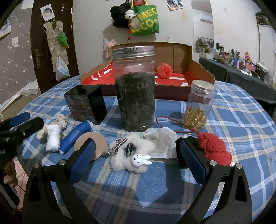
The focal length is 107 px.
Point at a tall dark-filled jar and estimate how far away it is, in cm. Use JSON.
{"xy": [135, 86], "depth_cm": 12.8}
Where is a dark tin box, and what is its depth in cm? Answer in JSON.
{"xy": [84, 105], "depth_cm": 16.5}
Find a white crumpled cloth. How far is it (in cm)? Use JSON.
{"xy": [160, 137], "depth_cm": 13.7}
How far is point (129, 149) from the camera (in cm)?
12.9
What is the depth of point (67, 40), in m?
1.103
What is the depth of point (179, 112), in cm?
20.6
